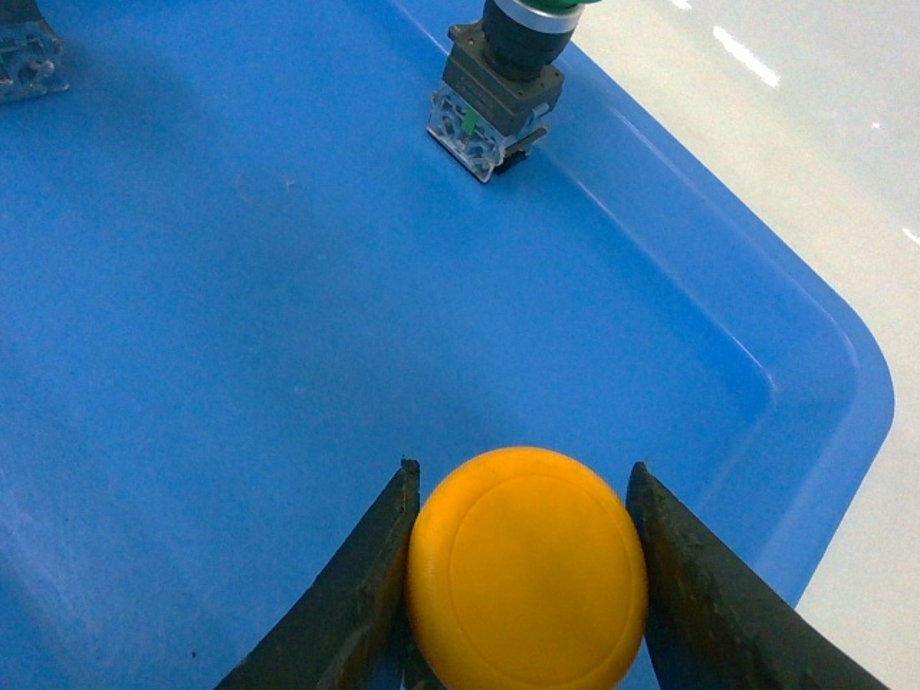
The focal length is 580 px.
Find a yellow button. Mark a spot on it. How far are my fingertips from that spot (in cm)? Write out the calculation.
Where the fingertips would meet: pixel (516, 490), depth: about 10.1 cm
Yellow button: pixel (528, 590), depth: about 7.9 cm
Forward = object depth - fingertip depth = 7.9 - 10.1 = -2.2 cm
Right of the fingertips: about 0.0 cm
Down from the fingertips: about 0.9 cm
Total distance = sqrt(forward^2 + right^2 + down^2) = sqrt((-2.2)^2 + 0.0^2 + 0.9^2) = 2.4 cm
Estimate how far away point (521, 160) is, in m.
0.23
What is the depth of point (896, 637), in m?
0.19
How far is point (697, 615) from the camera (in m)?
0.07
